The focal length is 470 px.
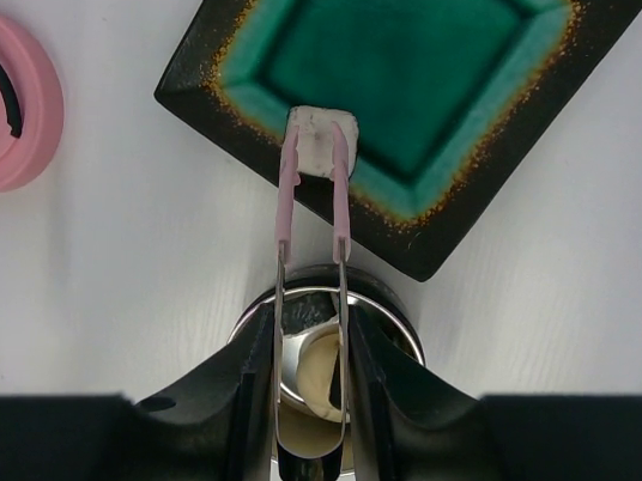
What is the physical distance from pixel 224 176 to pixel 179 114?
49 mm

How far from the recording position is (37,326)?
348 millimetres

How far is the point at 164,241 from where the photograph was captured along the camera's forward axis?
32.6 cm

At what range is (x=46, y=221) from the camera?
0.333 m

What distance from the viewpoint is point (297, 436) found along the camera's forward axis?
289 mm

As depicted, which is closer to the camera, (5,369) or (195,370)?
(195,370)

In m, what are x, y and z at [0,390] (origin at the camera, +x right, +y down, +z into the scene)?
(-0.253, 0.119, 0.361)

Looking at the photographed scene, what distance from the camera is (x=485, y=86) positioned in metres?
0.277

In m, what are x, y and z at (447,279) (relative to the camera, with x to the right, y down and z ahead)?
(0.083, 0.026, 0.309)

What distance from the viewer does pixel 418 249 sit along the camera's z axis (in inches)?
11.30

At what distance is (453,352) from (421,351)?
65 millimetres

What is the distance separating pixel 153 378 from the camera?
34.5 centimetres

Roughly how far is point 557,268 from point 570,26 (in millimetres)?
142

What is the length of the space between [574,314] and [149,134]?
12.00 inches

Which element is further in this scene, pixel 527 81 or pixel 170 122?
pixel 170 122

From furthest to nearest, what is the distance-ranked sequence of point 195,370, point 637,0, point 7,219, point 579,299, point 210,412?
point 7,219
point 579,299
point 637,0
point 195,370
point 210,412

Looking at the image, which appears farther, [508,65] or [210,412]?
[508,65]

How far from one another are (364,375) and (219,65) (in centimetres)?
24.7

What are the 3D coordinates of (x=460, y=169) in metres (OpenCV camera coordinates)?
(0.083, -0.042, 0.281)

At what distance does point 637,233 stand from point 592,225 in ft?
0.092

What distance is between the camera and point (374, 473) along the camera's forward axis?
0.073 m

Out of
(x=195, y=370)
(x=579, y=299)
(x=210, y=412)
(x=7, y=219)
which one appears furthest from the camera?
(x=7, y=219)

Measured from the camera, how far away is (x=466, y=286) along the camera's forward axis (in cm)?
30.9
